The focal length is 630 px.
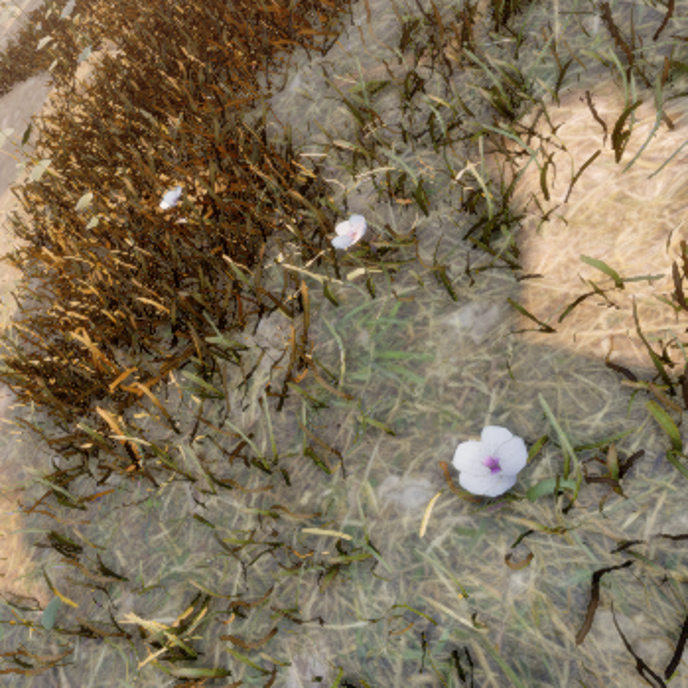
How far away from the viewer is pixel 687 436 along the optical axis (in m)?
2.34

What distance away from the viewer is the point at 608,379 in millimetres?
2597

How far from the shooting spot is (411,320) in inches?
130

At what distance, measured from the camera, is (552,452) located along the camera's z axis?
2521 millimetres

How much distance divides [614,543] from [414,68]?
3124 mm

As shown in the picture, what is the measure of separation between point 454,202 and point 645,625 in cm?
223

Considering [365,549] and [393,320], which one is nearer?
[365,549]

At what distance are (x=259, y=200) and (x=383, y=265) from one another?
1376mm

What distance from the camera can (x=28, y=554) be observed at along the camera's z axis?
3.91m

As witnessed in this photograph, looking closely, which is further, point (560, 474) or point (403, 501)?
point (403, 501)

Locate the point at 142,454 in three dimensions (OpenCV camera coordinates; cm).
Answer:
(-121, 66, 365)

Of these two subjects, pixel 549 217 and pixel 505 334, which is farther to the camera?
pixel 549 217

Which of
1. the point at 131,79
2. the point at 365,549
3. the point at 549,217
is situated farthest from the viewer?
the point at 131,79

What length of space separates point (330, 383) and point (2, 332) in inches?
171

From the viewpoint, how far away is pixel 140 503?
11.9ft

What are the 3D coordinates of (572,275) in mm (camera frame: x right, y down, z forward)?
(1001, -301, 2945)

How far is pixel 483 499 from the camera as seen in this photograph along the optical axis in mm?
2547

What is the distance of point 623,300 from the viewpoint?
275cm

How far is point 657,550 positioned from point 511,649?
2.09ft

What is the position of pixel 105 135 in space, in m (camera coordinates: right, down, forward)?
(-2.51, -2.17, 6.43)

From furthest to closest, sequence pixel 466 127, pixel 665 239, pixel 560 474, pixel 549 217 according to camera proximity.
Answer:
1. pixel 466 127
2. pixel 549 217
3. pixel 665 239
4. pixel 560 474

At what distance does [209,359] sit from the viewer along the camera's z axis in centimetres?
399

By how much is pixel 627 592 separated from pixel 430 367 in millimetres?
1228
